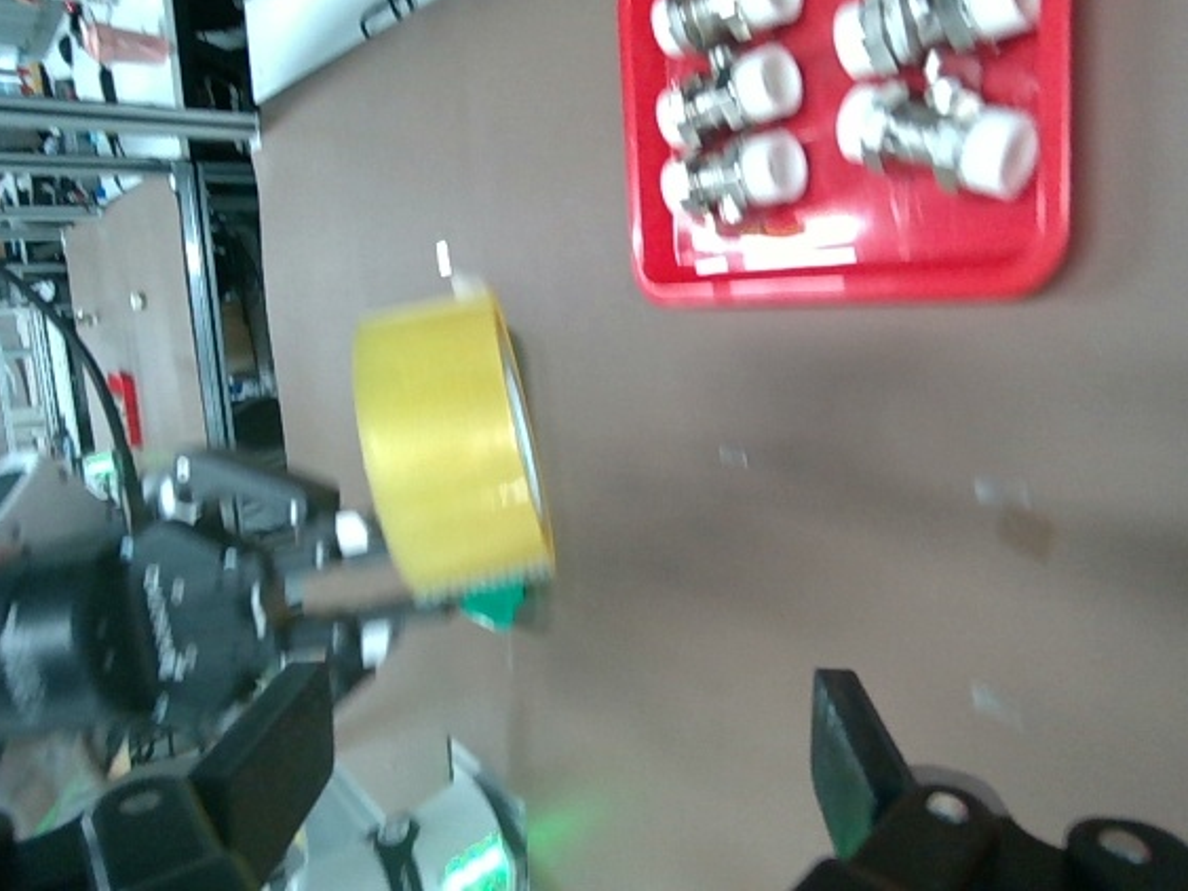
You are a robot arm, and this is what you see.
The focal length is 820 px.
- length estimate for the tape: 3.7 inches
- the tape span across: 2.0 inches
